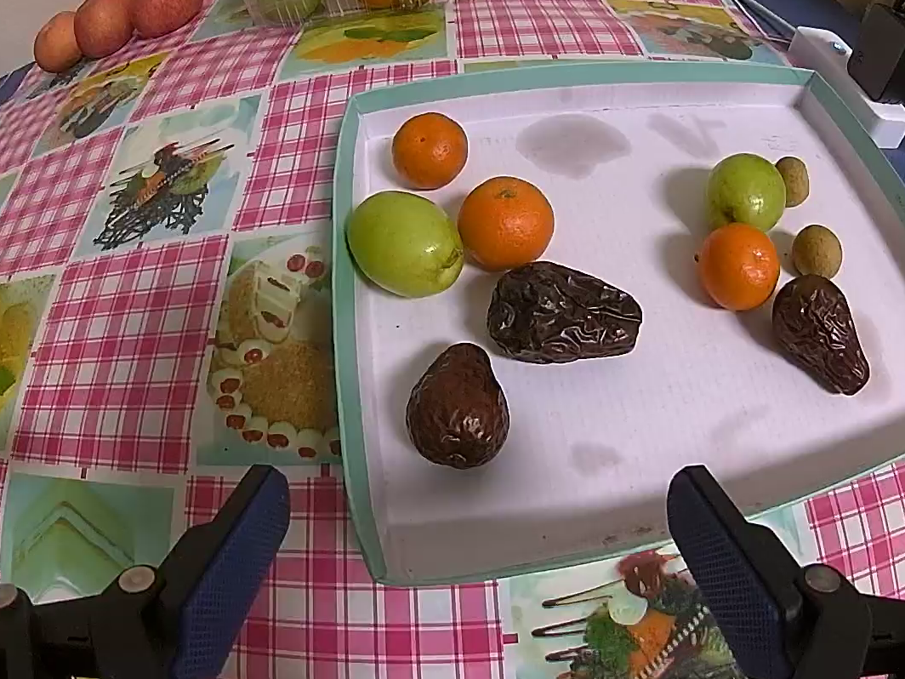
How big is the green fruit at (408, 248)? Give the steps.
True size ~ 5.0 cm
Edges: (362, 201), (447, 287)
Size in the image = sqrt((447 - 362)**2 + (287 - 201)**2) = 121 px
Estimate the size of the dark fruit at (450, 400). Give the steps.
True size ~ 3.9 cm
Edges: (434, 360), (477, 465)
Size in the image = sqrt((477 - 434)**2 + (465 - 360)**2) = 113 px
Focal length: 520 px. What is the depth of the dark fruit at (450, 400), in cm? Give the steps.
Depth = focal length * true size / size in the image = 520 * 3.9 / 113 = 17.9 cm
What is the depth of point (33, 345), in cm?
22.1
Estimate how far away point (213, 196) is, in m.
0.266
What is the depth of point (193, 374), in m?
0.210
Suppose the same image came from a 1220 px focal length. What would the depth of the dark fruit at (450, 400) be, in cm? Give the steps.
Depth = focal length * true size / size in the image = 1220 * 3.9 / 113 = 42.1 cm
